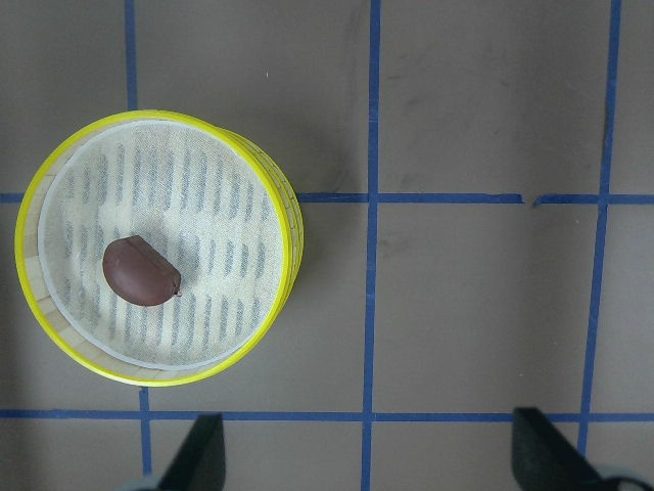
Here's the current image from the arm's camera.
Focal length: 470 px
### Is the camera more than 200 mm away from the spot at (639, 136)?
Yes

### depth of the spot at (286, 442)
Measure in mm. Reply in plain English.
520 mm from the camera.

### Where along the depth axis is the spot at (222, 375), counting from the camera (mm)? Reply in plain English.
I'd say 510 mm.

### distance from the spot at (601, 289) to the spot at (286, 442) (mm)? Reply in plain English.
The distance is about 375 mm.

